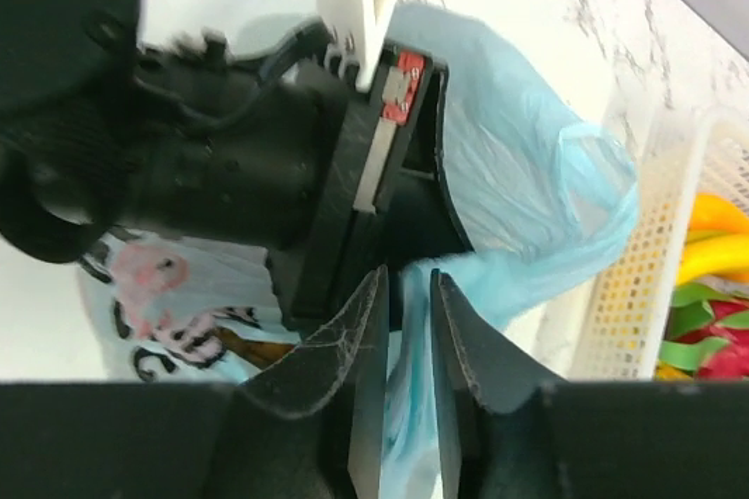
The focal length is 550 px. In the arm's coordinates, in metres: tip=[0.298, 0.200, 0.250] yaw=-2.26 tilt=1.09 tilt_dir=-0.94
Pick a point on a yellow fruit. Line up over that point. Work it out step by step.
Yellow fruit: pixel (728, 255)
Spot straight below the gripper: (252, 296)
Offset right in the image ≈ 0.356 m
Offset up in the image ≈ 0.032 m
Image right, in the arm's axes = (cos(yaw), sin(yaw)) = (cos(-2.26), sin(-2.26)) = (-0.636, -0.772)
Image up, in the arm's axes = (-sin(yaw), cos(yaw)) = (0.772, -0.636)
Move = offset right * image right + offset up * image up = 0.356 * (-0.636, -0.772) + 0.032 * (0.772, -0.636) = (-0.202, -0.295) m
Target = tip + move = (0.298, 0.200) + (-0.202, -0.295) = (0.096, -0.095) m
Length of the move = sqrt((-0.202)^2 + (-0.295)^2) = 0.358 m
Lined up already (within 0.02 m)? 0.358 >= 0.02, so no
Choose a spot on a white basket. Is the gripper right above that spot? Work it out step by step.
White basket: pixel (731, 160)
Spot straight below the gripper: (252, 296)
Offset right in the image ≈ 0.393 m
Offset up in the image ≈ 0.117 m
Image right, in the arm's axes = (cos(yaw), sin(yaw)) = (cos(-2.26), sin(-2.26)) = (-0.636, -0.772)
Image up, in the arm's axes = (-sin(yaw), cos(yaw)) = (0.772, -0.636)
Move = offset right * image right + offset up * image up = 0.393 * (-0.636, -0.772) + 0.117 * (0.772, -0.636) = (-0.160, -0.378) m
Target = tip + move = (0.298, 0.200) + (-0.160, -0.378) = (0.138, -0.178) m
Length of the move = sqrt((-0.160)^2 + (-0.378)^2) = 0.410 m
Lined up (within 0.02 m)? 0.410 >= 0.02, so no
